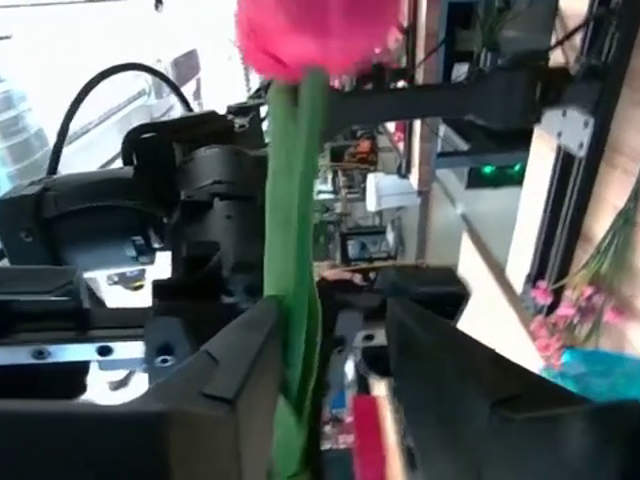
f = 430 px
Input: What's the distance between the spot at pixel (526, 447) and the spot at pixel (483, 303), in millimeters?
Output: 1070 millimeters
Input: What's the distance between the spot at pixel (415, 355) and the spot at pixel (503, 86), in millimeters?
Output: 520 millimeters
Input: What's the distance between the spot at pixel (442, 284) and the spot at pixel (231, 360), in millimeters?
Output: 113 millimeters
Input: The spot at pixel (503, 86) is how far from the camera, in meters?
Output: 0.521 meters
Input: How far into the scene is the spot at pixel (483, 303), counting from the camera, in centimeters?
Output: 105.2 centimeters
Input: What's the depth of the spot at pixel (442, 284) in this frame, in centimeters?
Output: 16.5 centimeters
